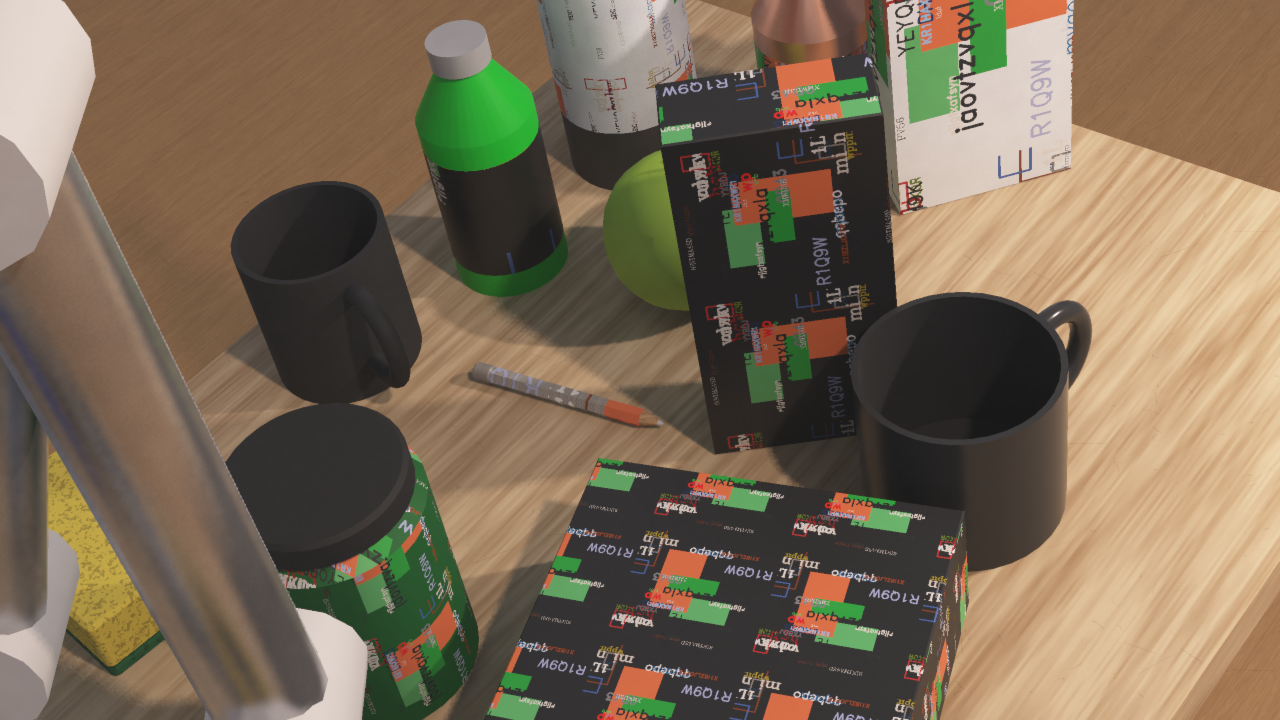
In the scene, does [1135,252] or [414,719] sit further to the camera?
[1135,252]

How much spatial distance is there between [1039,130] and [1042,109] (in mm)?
13

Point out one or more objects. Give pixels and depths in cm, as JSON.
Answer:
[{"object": "box", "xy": [780, 240], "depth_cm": 78.8}, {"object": "jar", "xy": [363, 548], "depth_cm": 71.9}]

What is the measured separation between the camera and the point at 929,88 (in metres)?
0.926

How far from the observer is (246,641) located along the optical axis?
0.608 metres

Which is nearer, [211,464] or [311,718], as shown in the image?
[211,464]

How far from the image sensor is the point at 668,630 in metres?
0.734

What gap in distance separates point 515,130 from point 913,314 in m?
0.223

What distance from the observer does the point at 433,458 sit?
0.904 meters

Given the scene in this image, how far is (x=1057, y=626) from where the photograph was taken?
0.783 m

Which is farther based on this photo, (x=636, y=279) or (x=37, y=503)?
(x=636, y=279)

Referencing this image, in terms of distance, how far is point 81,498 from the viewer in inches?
34.24

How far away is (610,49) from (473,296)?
146mm

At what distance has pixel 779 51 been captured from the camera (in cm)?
95.2

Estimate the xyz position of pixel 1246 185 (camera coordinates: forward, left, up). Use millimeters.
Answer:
(956, -308, 88)

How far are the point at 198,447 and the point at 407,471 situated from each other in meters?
0.175

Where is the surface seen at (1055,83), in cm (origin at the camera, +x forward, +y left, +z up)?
(94.3, -20.8, 13.8)

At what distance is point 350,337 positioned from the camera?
0.912 m
